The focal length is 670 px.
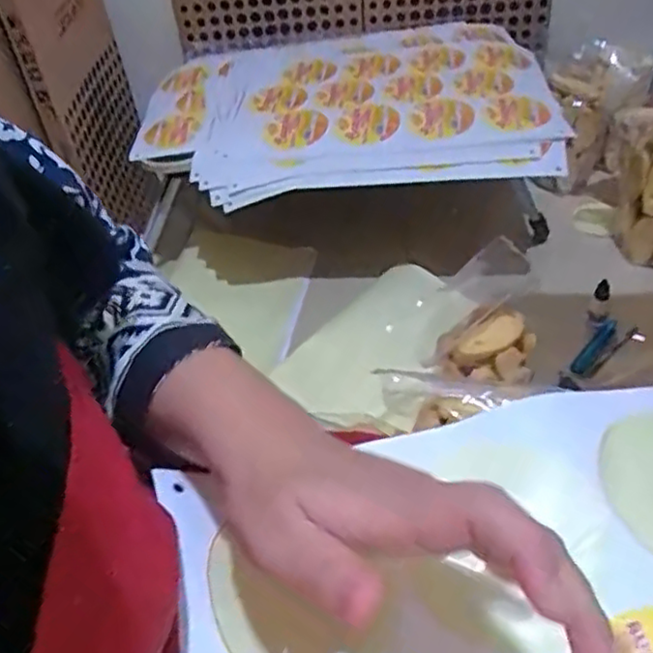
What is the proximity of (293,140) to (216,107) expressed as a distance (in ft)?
0.553

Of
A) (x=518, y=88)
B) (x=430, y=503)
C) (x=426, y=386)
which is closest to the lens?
(x=430, y=503)

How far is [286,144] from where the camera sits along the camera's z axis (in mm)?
965

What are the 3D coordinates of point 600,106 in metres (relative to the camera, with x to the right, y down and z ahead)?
(0.462, -0.370, 1.125)

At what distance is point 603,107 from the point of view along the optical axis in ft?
3.717

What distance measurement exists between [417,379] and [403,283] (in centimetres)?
40.4

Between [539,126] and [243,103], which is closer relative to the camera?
[539,126]

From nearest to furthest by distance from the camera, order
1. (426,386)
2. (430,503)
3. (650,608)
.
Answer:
(430,503)
(650,608)
(426,386)

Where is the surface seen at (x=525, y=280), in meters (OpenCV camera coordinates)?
(0.320, -0.074, 1.070)

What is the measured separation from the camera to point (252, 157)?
0.959 metres

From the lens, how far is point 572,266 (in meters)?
1.083

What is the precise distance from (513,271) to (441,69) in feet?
1.126

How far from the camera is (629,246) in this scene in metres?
1.101

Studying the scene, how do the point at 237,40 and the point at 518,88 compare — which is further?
the point at 237,40

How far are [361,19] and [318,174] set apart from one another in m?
0.451

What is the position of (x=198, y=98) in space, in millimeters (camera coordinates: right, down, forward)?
(-214, -383, 1119)

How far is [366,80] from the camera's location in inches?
42.64

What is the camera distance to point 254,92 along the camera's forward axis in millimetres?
1059

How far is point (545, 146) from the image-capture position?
34.12 inches

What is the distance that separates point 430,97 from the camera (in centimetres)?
100.6

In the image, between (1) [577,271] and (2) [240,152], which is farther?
(1) [577,271]

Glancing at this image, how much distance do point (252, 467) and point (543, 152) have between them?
0.744 meters

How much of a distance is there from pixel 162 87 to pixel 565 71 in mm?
724
